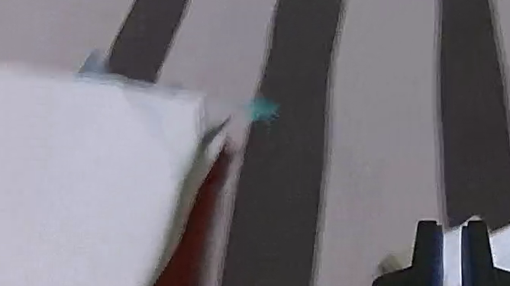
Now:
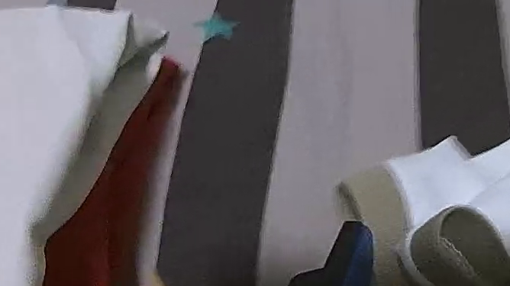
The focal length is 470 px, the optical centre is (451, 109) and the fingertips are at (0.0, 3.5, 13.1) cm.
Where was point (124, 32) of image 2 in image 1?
[200, 120]
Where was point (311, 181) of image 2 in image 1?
[353, 256]
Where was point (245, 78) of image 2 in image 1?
[290, 161]
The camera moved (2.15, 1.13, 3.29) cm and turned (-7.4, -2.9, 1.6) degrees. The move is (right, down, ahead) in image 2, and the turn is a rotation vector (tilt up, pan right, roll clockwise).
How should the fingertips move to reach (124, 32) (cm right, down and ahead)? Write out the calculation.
Same point in image 1: (200, 120)
Lens distortion: too large to triangulate
Depth by eye ≈ 12.6 cm
Right of the camera ≈ -10.8 cm
Down from the camera ≈ -2.6 cm
Offset = (right, down, depth) - fingertips = (-10.8, -2.6, 12.6) - (0.0, 3.5, 13.1) = (-10.8, -6.1, -0.5) cm
Between the fingers? no
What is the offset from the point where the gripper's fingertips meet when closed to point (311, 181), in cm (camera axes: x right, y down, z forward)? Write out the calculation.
Same point in image 1: (353, 256)
Lens distortion: small
With the camera's turn undone = (353, 256) rotated by (7.4, 2.9, -1.6) degrees = (383, 193)
Disparity in x = 383 - 311 = 72 px
Pixels from centre = 383 - 451 = -68 px
Depth = (focal length * move right - pixels from centre * move ahead) / disparity = (470 * 2.15 - (-68) * 3.29) / 72 = (1010.5 - (-223.72)) / 72 = 1234.22 / 72 = 17.1 cm
Right of the camera ≈ -5.3 cm
Down from the camera ≈ 2.7 cm
Offset = (right, down, depth) - fingertips = (-5.3, 2.7, 17.1) - (0.0, 3.5, 13.1) = (-5.3, -0.8, 4.0) cm
Between the fingers? no
